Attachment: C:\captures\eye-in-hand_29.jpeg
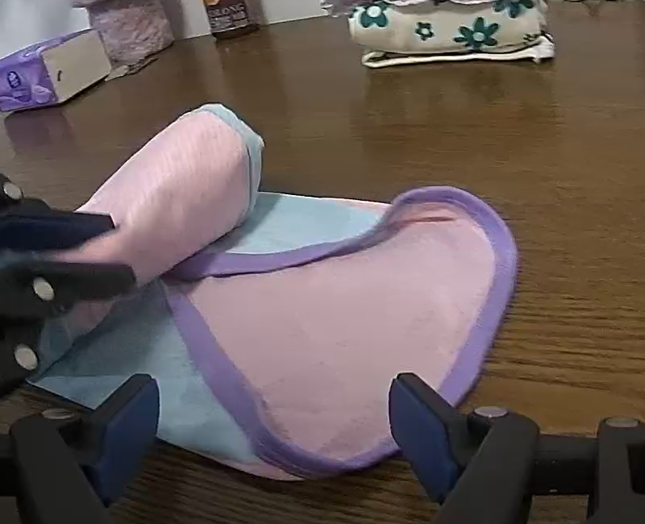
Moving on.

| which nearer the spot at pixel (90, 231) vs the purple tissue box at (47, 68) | the spot at pixel (90, 231) |
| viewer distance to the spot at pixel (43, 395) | 226 millimeters |
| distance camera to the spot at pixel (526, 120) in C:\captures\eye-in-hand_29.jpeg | 341 millimeters |
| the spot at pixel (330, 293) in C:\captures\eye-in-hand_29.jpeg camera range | 240 millimeters |
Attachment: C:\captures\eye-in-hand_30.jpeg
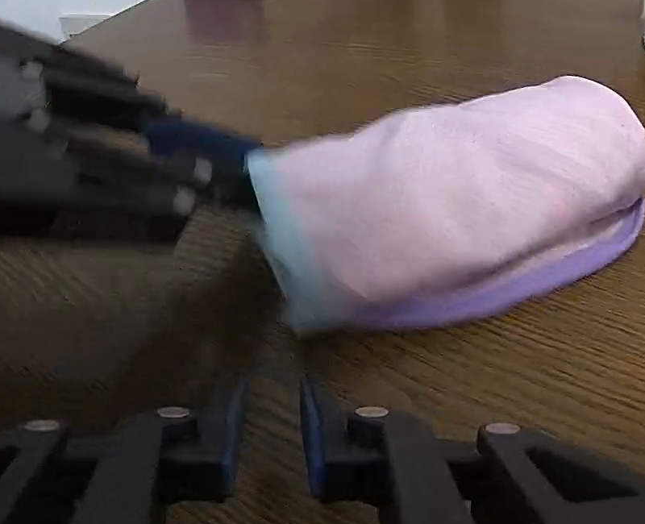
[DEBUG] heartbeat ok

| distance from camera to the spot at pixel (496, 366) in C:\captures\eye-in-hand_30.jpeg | 192 millimeters |
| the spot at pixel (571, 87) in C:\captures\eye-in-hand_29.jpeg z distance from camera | 370 millimeters |
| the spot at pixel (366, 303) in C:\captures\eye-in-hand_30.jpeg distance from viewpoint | 193 millimeters |
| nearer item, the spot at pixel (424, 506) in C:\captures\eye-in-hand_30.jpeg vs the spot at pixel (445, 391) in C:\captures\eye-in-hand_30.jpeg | the spot at pixel (424, 506) in C:\captures\eye-in-hand_30.jpeg |
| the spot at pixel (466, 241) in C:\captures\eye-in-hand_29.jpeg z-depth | 248 millimeters |
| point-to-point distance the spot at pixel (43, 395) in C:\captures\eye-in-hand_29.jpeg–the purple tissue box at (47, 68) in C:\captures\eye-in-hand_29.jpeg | 498 millimeters |
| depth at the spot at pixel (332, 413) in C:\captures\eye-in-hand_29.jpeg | 190 millimeters |
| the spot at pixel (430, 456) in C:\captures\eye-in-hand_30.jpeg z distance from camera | 85 millimeters |
